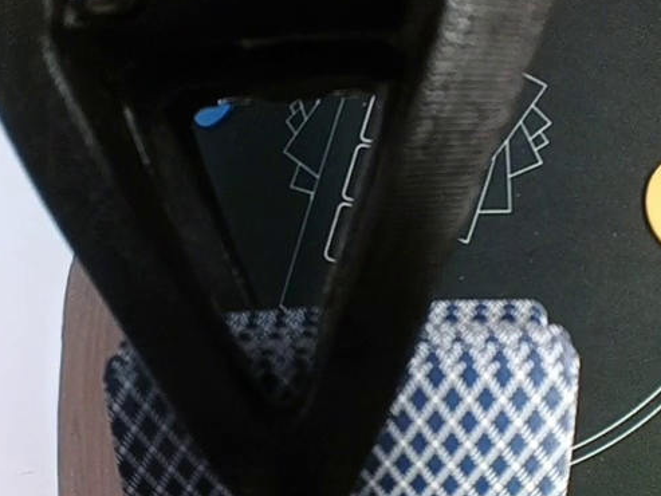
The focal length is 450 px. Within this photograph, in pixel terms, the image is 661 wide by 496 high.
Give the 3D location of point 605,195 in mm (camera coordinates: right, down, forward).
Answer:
(127, -25, 182)

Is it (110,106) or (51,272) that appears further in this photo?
(51,272)

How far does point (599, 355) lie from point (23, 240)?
48.5 centimetres

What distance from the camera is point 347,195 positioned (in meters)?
0.254

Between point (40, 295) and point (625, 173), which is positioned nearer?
point (625, 173)

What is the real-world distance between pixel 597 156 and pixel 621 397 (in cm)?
11.2

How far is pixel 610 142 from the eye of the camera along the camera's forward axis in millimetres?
182

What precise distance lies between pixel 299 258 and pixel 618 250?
0.569 ft

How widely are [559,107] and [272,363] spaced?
0.205 meters

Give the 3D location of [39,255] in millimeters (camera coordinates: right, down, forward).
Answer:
(-302, 7, 403)

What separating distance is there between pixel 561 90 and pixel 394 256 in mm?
206

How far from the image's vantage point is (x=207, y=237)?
0.065m

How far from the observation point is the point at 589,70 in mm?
191

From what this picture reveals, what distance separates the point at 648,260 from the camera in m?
0.168

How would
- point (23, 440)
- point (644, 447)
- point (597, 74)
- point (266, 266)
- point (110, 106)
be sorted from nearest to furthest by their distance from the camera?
point (110, 106) → point (644, 447) → point (597, 74) → point (266, 266) → point (23, 440)

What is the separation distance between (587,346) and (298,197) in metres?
0.181

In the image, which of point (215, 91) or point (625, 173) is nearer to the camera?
point (215, 91)

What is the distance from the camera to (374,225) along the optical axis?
4.2 cm

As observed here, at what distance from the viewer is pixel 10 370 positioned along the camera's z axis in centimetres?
38.0

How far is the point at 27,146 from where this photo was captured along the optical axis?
0.038 meters

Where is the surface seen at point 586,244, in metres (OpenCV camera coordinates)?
(0.117, -0.002, 0.184)

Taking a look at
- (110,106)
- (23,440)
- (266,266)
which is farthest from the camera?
(23,440)

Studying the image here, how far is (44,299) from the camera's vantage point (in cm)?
41.1
